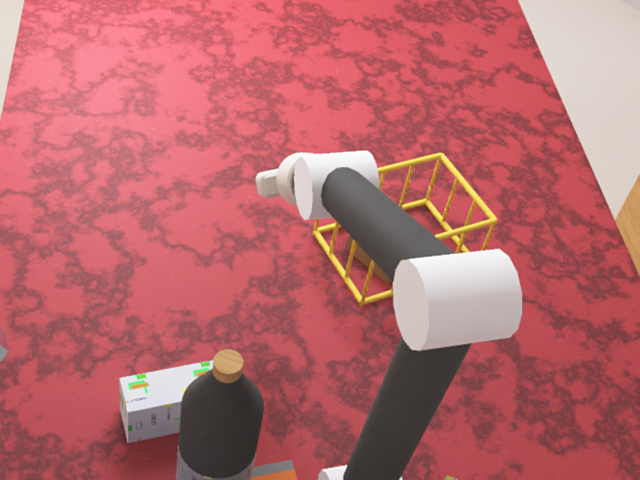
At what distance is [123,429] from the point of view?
1217 millimetres

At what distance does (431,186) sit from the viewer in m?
1.566

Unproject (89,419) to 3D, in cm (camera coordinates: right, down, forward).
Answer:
(-30.2, 23.5, 122.0)

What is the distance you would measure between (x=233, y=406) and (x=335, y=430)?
342 mm

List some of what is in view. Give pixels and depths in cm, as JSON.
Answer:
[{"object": "box", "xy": [156, 400], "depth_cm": 116.9}]

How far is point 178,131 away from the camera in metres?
1.634

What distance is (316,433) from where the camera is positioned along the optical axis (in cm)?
125.5

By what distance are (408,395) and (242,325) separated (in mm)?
555

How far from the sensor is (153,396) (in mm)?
1172

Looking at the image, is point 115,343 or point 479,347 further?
point 479,347

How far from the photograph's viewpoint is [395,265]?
82.8 centimetres

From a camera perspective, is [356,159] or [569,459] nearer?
[356,159]

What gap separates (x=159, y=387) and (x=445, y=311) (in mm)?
561

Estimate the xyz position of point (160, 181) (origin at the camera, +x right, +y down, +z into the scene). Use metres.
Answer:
(-0.264, -0.097, 1.542)

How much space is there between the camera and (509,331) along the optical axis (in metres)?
0.759

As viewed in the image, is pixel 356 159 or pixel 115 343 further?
pixel 115 343

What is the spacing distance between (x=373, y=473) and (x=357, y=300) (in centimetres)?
48.0

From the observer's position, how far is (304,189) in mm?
1086
